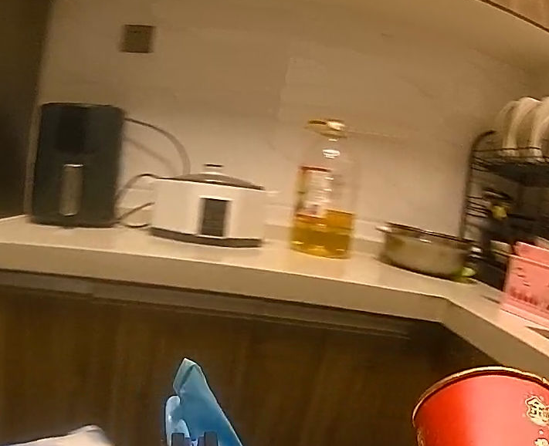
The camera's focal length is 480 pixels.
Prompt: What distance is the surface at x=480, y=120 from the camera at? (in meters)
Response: Approximately 1.42 metres.

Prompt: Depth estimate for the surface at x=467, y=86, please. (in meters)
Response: Approximately 1.41 metres.

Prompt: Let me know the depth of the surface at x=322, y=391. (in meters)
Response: Approximately 0.83 metres.

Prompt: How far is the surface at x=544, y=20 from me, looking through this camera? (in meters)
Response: Approximately 1.06 metres.

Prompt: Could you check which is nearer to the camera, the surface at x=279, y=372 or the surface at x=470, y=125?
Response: The surface at x=279, y=372.

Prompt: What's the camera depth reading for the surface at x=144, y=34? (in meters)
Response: Approximately 1.27 metres.

